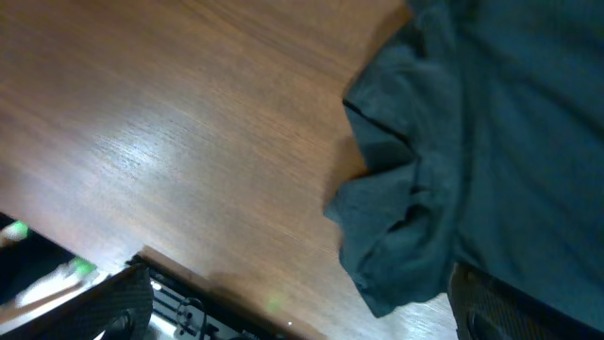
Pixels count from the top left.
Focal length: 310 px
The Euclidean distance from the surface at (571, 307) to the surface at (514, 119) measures 0.211 m.
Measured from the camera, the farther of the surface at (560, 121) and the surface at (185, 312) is the surface at (185, 312).
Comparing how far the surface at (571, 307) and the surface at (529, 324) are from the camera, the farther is the surface at (571, 307).
